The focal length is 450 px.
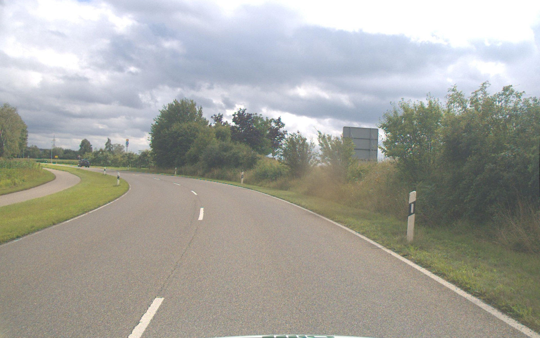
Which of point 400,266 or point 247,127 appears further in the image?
point 247,127

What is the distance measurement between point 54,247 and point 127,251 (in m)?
1.64

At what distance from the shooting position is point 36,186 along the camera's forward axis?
1285 inches

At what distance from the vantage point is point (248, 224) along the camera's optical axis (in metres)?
12.3

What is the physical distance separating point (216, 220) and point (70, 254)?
5.26 meters

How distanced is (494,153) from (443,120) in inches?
103

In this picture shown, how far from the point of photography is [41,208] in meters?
17.5

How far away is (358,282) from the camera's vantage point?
20.4 feet

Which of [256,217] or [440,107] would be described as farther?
[440,107]

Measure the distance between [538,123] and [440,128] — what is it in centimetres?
349

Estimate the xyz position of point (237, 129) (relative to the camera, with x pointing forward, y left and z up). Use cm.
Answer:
(7048, 567, 540)

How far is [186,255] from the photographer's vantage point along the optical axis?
26.5ft

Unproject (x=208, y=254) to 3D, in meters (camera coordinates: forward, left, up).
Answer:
(8.21, 1.19, -1.52)

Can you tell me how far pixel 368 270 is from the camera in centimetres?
685

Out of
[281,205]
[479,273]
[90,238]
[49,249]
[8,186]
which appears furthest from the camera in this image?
[8,186]

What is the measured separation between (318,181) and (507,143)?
56.3 ft

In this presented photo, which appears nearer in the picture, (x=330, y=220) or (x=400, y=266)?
(x=400, y=266)

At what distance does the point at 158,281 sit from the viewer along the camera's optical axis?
6.29 meters

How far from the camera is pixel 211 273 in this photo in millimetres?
6727

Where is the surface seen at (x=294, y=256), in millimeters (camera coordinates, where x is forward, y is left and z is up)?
(7847, -348, -1488)

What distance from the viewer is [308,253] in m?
8.13

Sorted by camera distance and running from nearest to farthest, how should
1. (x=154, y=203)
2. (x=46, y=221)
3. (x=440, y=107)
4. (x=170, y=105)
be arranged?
1. (x=46, y=221)
2. (x=440, y=107)
3. (x=154, y=203)
4. (x=170, y=105)

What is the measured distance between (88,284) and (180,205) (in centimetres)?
1224
